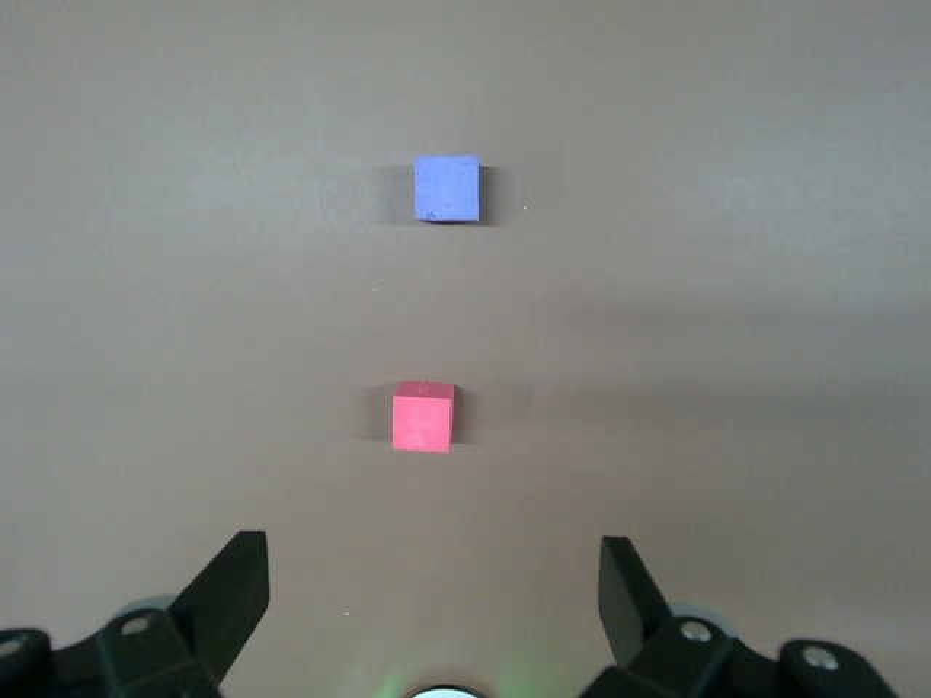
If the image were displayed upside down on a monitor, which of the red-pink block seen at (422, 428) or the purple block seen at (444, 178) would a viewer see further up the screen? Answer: the red-pink block
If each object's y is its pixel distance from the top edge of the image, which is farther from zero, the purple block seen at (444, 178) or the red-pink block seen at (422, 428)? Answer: the red-pink block
